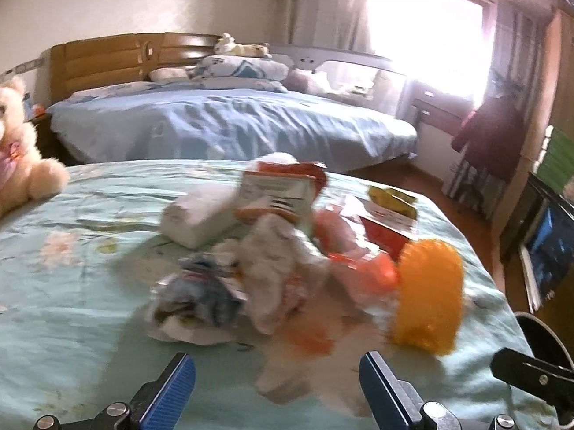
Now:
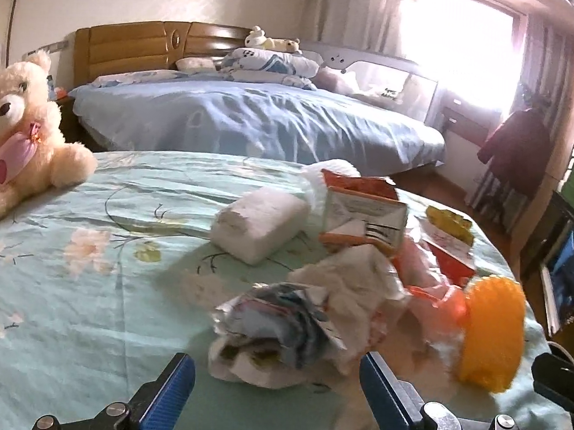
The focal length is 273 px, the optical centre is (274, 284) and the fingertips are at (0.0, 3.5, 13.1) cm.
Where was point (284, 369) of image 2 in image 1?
[206, 327]
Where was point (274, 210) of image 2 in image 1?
[214, 201]
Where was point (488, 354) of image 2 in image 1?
[424, 315]
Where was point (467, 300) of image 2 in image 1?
[398, 265]
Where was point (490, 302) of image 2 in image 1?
[420, 264]
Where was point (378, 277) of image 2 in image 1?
[286, 242]
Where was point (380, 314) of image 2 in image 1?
[298, 278]
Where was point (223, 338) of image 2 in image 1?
[155, 304]
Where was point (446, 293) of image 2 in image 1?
[365, 256]
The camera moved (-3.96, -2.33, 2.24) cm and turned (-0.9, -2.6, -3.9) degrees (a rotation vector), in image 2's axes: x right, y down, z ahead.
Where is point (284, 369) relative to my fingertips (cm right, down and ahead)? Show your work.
Match in image 1: (206, 327)
Lens distortion: small
Without the rotation = (206, 327) rotated by (0.9, 2.6, 3.9) degrees = (217, 318)
Disparity in x = 217 - 284 = -67 px
Pixels from centre = 217 - 274 = -57 px
Depth = (focal length * move right - pixels from centre * move ahead) / disparity = (273 * (-3.96) - (-57) * 2.24) / (-67) = (-1081.08 - (-127.68)) / (-67) = -953.4 / (-67) = 14.2 cm
Right of the camera ~ 0.5 cm
Down from the camera ~ 4.6 cm
From the fingertips = (right, down, depth) - fingertips = (0.5, 4.6, 14.2) - (0.0, 3.5, 13.1) = (0.5, 1.1, 1.1) cm
If I closed now, would that point be between the fingertips? maybe
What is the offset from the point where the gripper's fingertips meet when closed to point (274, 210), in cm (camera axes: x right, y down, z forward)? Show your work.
Match in image 1: (214, 201)
Lens distortion: too large to triangulate
Estimated depth ~ 21.3 cm
Right of the camera ~ 0.0 cm
Down from the camera ~ -6.0 cm
From the fingertips = (right, down, depth) - fingertips = (0.0, -6.0, 21.3) - (0.0, 3.5, 13.1) = (0.0, -9.5, 8.2) cm
If I closed now, would that point be between the fingertips? no
